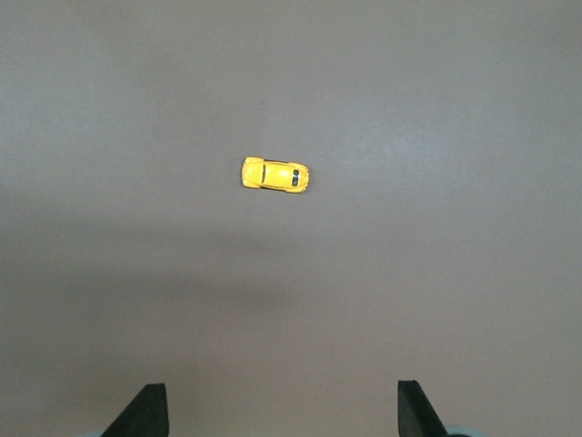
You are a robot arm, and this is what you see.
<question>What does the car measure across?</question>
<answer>4.1 cm</answer>
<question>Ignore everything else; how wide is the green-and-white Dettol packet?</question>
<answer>This image doesn't seem to have a green-and-white Dettol packet in it.</answer>
